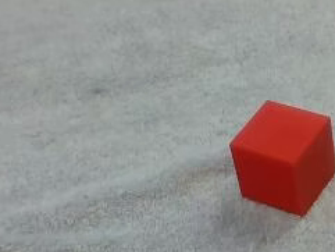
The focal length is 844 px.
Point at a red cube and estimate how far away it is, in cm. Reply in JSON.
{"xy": [284, 156], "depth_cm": 41.9}
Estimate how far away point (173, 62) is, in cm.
55.2
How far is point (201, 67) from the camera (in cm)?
54.3
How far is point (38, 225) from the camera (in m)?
0.466
